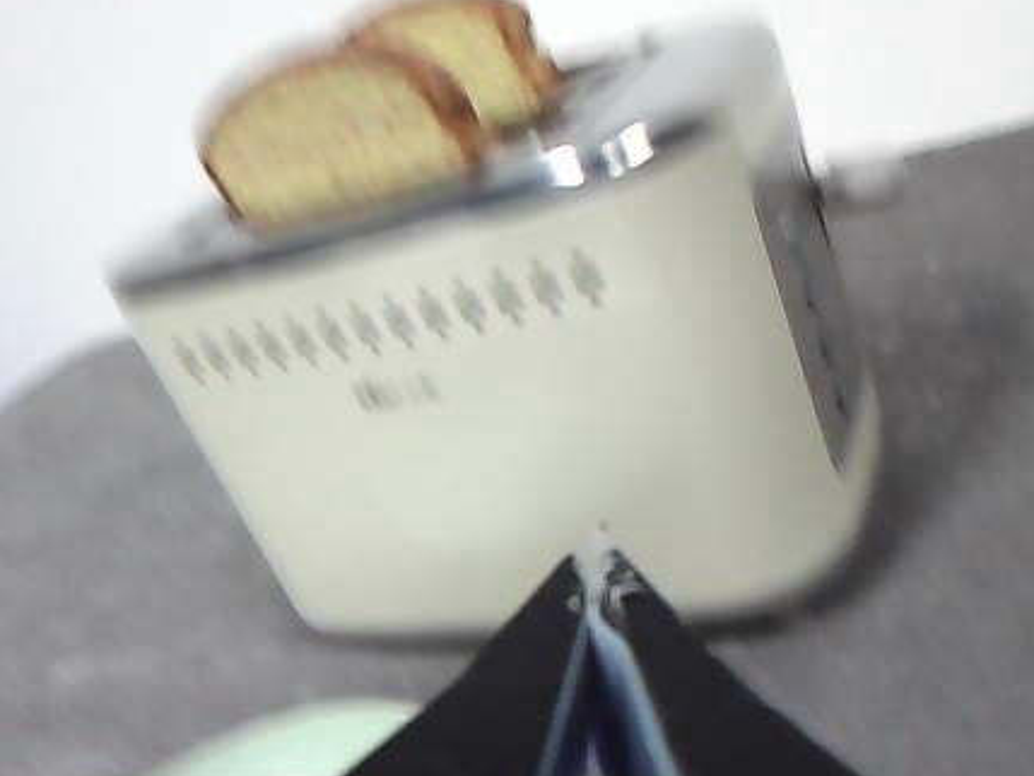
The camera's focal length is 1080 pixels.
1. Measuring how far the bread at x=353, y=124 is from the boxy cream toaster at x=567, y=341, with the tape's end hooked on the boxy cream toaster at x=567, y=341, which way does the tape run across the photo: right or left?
Left
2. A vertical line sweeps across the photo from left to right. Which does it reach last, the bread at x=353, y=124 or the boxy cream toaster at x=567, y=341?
The boxy cream toaster
